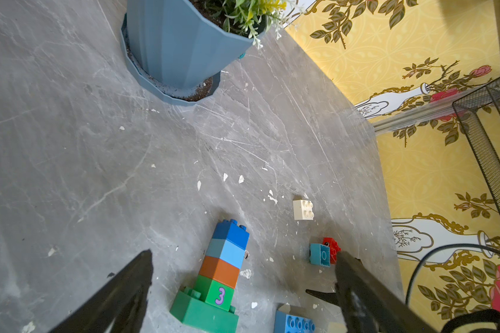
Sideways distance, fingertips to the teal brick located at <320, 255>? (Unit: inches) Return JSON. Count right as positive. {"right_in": 5.4}
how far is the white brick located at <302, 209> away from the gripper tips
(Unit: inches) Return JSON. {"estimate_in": 11.1}
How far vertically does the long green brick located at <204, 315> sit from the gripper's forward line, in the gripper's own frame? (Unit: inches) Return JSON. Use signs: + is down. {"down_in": 5.1}
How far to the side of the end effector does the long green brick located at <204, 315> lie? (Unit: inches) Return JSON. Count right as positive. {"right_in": -1.4}
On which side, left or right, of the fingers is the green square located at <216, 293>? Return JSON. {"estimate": "left"}
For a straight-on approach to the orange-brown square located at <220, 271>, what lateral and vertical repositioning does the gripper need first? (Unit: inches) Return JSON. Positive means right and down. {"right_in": -0.8, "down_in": 4.5}
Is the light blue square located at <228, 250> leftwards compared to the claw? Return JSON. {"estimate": true}
